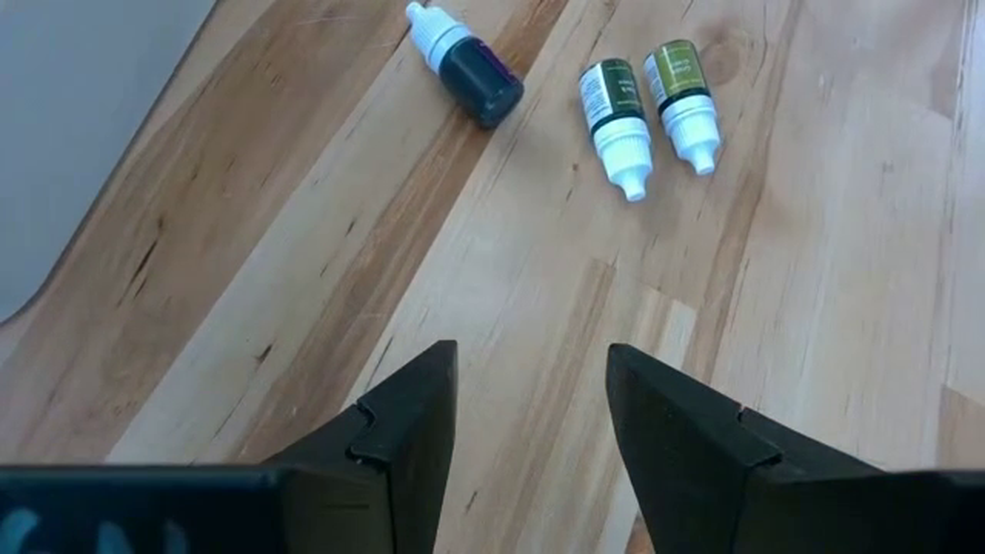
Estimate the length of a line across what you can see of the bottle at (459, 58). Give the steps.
Real size ≈ 1.8 cm
Endpoints: (441, 76), (480, 39)
Size in the image = √((480 − 441)² + (76 − 39)²) = 54 px
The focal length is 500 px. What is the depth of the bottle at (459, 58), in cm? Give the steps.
Depth = focal length × real size ÷ size in the image = 500 × 1.8 ÷ 54 = 16.7 cm
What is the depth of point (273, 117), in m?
0.159
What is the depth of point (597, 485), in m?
0.144
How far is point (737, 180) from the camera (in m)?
0.190
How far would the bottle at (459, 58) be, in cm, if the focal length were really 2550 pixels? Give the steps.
Depth = focal length × real size ÷ size in the image = 2550 × 1.8 ÷ 54 = 85.0 cm
